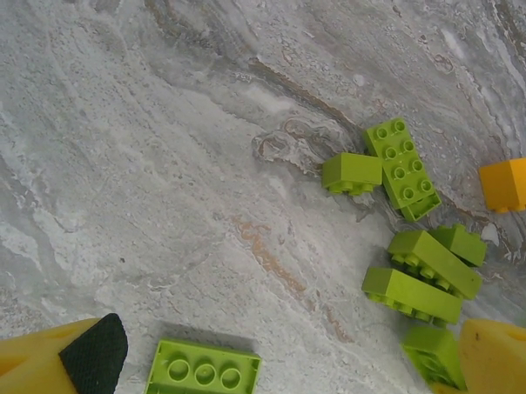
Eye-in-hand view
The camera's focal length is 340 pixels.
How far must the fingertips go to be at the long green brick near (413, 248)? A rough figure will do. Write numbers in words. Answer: seventeen centimetres
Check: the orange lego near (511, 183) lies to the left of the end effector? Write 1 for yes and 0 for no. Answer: 0
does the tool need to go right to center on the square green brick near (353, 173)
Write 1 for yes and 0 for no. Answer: 1
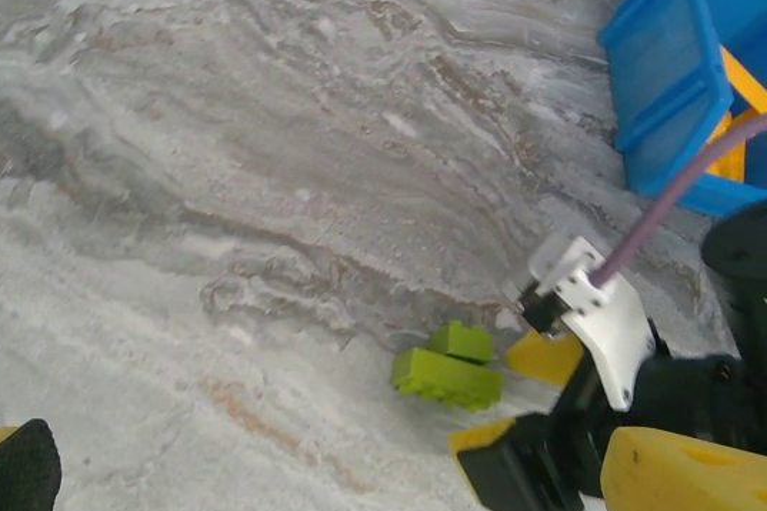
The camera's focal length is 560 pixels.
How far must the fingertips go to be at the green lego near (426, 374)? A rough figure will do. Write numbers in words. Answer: twenty-seven centimetres
